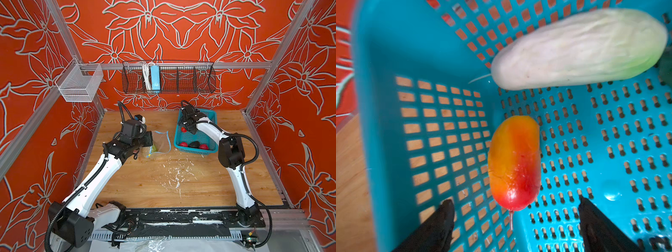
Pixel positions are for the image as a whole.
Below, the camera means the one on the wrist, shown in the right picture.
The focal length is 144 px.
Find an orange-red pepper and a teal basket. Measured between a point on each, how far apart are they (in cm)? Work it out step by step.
Orange-red pepper: pixel (515, 163), depth ~ 11.5 cm
Teal basket: pixel (373, 66), depth ~ 9.0 cm
Offset across the image ~ 10.9 cm
Depth offset = 11.5 - 9.0 = 2.5 cm
Straight-line distance = sqrt(offset across the image**2 + depth offset**2) = sqrt(10.9**2 + 2.5**2) = 11.2 cm
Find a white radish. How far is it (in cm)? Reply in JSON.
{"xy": [579, 48], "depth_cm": 10.0}
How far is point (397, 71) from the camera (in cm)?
10.0
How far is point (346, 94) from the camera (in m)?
0.27
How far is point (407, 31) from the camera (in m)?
0.10
